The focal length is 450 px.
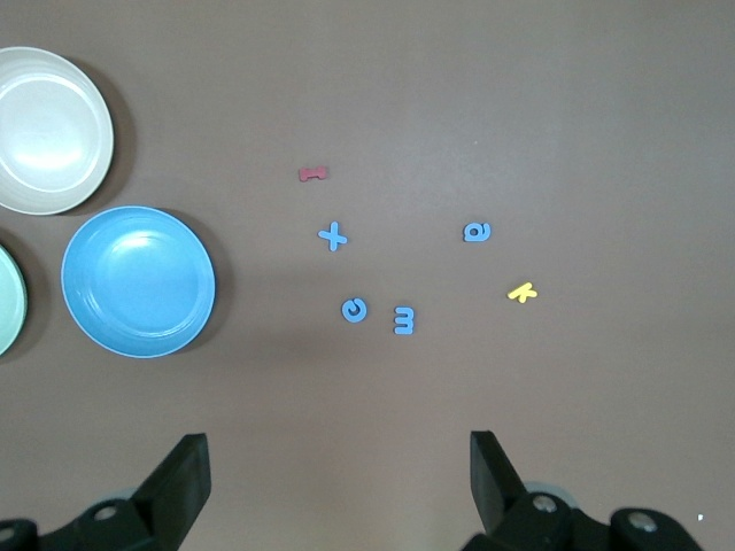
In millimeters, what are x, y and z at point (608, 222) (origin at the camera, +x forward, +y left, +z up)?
(574, -309, 72)

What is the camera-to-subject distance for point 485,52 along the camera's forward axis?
21.45 inches

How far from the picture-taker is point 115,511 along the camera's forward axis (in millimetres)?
104

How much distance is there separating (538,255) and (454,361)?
179 millimetres

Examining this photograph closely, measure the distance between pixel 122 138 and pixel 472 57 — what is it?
1.487 feet

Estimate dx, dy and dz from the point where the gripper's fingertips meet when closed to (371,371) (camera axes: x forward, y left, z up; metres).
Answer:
(0.441, -0.013, -0.068)

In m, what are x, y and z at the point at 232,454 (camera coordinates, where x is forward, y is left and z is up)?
(0.624, 0.194, -0.249)

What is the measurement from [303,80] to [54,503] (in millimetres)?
688

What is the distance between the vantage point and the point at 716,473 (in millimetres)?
624

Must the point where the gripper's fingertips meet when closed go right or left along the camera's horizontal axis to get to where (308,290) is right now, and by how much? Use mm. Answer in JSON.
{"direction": "left", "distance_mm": 71}

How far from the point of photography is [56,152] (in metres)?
0.562

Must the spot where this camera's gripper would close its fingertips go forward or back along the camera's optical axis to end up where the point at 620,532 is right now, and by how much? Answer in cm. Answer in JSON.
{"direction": "back", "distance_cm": 7.0}

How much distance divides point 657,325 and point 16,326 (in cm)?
85.2

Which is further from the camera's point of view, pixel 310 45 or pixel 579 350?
pixel 579 350

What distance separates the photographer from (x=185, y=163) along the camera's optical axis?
567 millimetres

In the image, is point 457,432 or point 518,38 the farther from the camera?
point 457,432

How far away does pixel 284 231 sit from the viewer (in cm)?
57.9

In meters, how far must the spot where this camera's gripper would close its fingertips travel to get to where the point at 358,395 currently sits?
0.458

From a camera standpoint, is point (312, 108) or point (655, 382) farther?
point (655, 382)

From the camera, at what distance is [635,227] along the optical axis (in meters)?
0.575

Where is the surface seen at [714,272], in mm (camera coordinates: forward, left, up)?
(582, -457, 6)

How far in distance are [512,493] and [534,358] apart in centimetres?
52.5

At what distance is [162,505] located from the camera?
0.115 metres

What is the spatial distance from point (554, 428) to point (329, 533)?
35.6 cm

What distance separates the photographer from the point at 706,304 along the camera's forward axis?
23.18 inches
